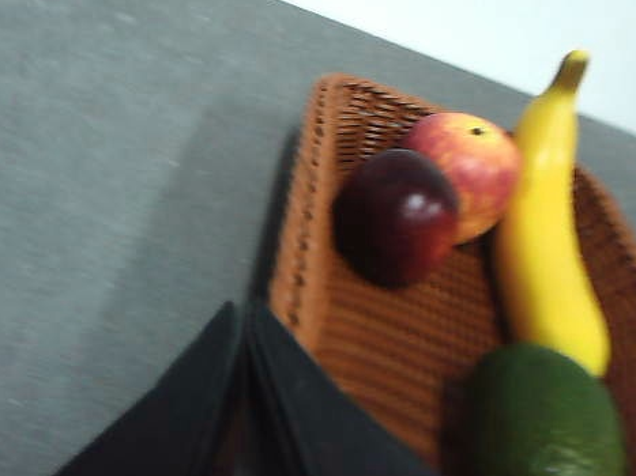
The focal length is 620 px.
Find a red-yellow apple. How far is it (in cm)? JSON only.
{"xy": [469, 162], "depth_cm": 33.5}
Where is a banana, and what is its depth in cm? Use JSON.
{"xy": [546, 237], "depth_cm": 33.4}
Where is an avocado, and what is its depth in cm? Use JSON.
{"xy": [541, 422], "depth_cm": 21.4}
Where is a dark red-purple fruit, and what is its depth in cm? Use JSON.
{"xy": [399, 214], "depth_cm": 29.5}
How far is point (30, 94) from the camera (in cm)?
37.6
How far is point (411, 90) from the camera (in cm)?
60.6
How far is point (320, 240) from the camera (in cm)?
27.0
